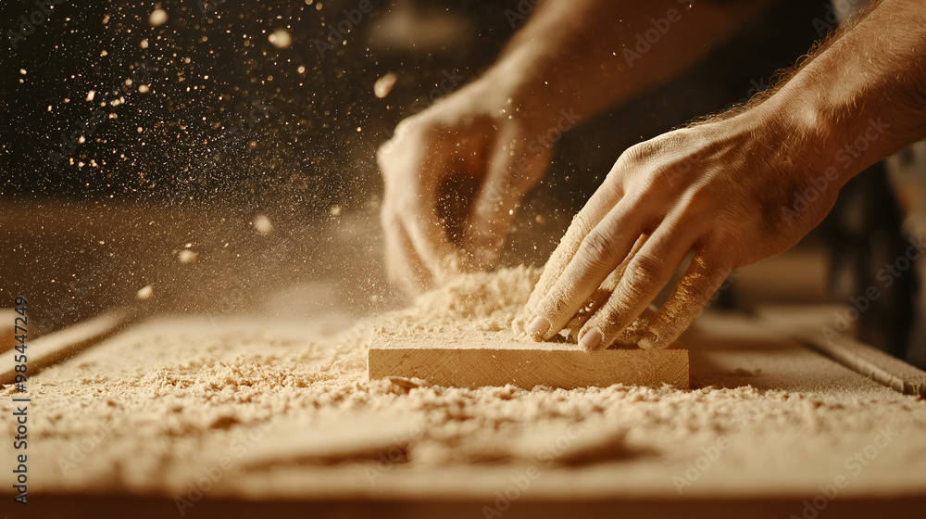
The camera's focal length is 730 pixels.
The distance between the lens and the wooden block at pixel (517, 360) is 14.9 in.
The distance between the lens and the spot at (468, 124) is 22.0 in.
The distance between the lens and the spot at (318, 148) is 22.4 in.
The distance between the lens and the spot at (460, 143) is 21.7 in.
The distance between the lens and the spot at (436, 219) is 21.0 in.
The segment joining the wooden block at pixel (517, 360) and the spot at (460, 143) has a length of 8.8 in.
